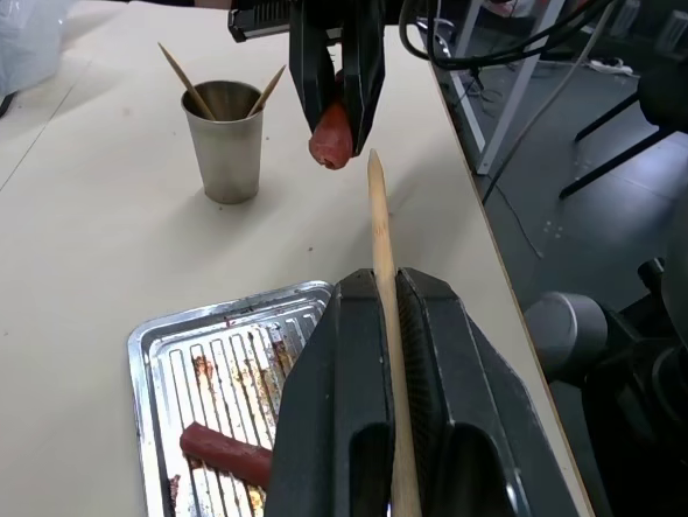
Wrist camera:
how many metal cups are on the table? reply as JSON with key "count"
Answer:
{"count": 1}
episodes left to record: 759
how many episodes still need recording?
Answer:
759 episodes
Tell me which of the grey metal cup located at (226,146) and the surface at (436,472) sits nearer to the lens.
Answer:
The surface at (436,472)
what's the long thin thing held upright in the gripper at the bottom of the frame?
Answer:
a pointed wooden stick
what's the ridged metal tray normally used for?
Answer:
holding or grilling food
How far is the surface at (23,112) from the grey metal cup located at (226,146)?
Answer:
26.2 centimeters
